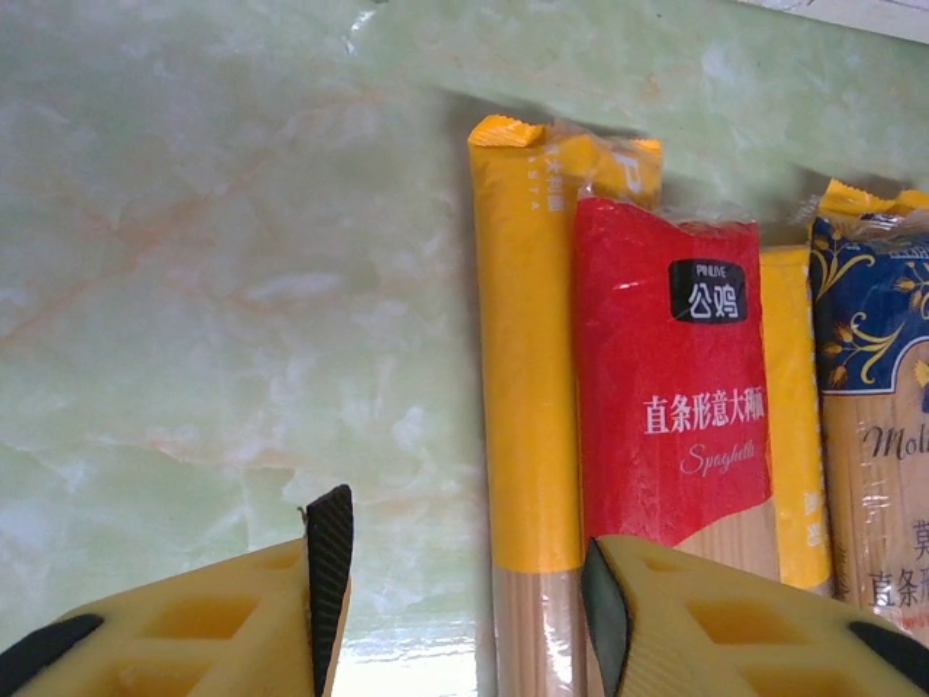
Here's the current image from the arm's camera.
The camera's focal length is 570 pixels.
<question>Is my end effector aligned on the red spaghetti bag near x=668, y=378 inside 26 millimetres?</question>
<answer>No.</answer>
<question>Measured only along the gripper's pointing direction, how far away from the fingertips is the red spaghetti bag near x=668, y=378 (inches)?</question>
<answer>3.3 inches.</answer>
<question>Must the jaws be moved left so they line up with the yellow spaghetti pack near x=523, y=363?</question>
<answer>No.</answer>
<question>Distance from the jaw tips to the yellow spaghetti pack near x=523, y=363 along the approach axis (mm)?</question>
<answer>95 millimetres.</answer>
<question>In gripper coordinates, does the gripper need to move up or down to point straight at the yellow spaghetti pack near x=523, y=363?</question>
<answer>Down.</answer>
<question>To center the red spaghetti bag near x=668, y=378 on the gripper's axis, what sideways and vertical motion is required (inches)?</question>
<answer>2.4 inches right; 0.9 inches down.</answer>
